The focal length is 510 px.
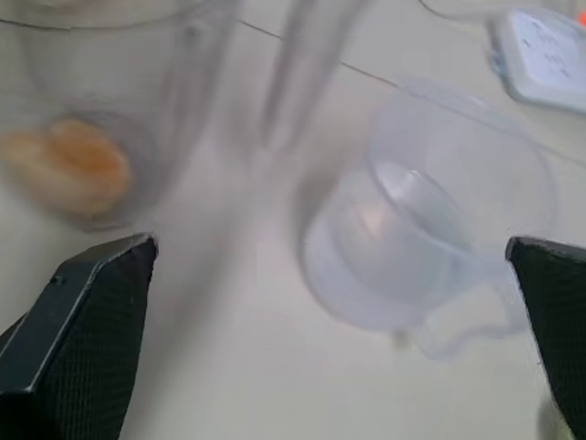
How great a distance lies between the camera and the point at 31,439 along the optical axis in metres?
0.06

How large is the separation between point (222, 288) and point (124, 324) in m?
0.20

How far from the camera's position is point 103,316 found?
2.81 inches

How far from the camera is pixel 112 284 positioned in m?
0.08

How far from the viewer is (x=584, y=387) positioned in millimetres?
81

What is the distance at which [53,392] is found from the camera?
5.7 cm

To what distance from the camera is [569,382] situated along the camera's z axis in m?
0.08

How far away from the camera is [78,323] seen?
6.3cm

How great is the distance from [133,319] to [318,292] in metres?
0.21

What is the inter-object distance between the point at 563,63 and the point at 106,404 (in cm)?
50.2

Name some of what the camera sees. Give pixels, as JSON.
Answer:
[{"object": "jar", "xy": [89, 54]}]

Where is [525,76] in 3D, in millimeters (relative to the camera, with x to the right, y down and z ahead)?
(192, -119, 437)

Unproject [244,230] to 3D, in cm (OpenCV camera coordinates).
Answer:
(-2.8, 0.6, 29.5)

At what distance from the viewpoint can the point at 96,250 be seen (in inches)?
3.31

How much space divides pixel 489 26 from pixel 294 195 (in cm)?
30.5
